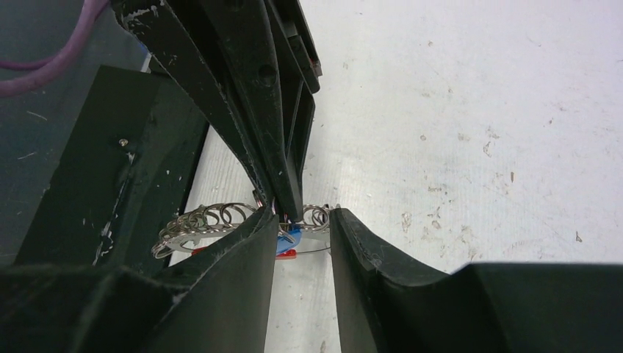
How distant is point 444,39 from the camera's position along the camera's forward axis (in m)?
0.42

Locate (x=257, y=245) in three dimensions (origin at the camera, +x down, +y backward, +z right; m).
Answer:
(0.024, -0.111, -0.018)

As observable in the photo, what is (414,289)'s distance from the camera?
4.4cm

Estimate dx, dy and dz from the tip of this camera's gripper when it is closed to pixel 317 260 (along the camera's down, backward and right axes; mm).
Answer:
(65, -166, 11)

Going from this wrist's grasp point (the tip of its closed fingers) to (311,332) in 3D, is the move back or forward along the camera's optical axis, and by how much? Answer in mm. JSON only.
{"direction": "forward", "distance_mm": 145}

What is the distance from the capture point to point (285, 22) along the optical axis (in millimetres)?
168

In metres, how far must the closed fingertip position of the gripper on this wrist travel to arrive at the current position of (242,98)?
0.06

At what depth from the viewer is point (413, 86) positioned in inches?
15.35

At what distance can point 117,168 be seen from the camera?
1.065ft

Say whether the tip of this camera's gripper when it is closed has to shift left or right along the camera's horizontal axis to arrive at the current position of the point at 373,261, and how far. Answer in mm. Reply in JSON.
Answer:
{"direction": "right", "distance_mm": 20}

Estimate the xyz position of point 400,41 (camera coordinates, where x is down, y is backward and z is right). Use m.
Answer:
(-0.173, -0.410, 0.117)

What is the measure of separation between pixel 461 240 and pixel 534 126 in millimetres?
180

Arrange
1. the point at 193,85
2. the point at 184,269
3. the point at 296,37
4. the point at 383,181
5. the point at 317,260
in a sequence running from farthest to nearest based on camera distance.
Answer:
the point at 383,181 → the point at 317,260 → the point at 296,37 → the point at 193,85 → the point at 184,269

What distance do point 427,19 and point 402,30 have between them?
4.3 cm

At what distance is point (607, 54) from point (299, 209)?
0.52m

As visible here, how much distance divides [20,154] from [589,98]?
0.67m

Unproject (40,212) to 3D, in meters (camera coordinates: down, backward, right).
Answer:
(0.035, -0.305, -0.260)

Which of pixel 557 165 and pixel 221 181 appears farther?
pixel 557 165

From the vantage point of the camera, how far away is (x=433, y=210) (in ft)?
1.12

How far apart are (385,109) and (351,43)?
100mm

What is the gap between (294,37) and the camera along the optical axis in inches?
6.46

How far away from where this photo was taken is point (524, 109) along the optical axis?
39.2cm

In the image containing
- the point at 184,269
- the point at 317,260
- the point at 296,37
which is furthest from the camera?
the point at 317,260

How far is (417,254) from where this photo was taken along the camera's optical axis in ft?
1.07

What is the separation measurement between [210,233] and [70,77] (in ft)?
1.02

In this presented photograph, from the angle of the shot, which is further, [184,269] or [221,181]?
[221,181]

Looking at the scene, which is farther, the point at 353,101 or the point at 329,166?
the point at 353,101
